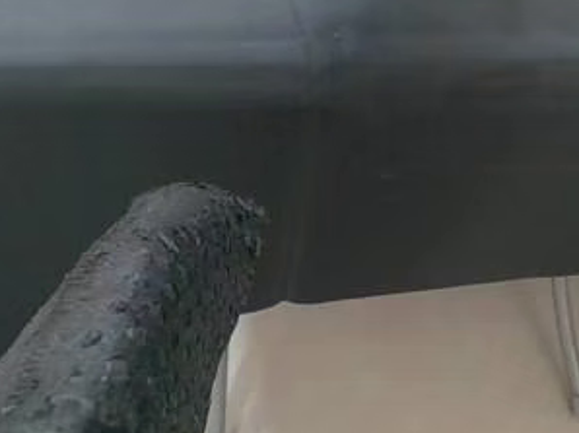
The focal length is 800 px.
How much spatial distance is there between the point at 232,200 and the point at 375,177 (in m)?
0.17

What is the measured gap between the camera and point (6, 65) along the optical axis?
0.22 metres

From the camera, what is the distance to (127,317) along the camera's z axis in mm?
68

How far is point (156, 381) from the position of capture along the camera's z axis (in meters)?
0.07

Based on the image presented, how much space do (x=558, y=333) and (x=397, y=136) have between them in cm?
104.2

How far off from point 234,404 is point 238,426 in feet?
0.09

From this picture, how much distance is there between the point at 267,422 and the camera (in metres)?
1.01

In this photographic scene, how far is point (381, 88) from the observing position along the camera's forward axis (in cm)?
24.4

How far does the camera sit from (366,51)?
0.805ft

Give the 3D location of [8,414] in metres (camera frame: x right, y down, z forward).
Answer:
(-0.020, 0.014, 0.061)

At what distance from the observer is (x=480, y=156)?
0.880ft

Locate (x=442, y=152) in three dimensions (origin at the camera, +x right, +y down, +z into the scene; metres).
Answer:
(0.052, -0.021, 0.264)

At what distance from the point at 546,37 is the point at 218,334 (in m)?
0.21

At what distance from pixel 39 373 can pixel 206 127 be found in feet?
0.59

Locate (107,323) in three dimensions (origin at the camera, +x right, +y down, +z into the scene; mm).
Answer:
(-15, 9, 67)

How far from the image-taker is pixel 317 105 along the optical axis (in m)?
0.24

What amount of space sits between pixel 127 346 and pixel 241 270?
36mm

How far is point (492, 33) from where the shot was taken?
0.844 ft
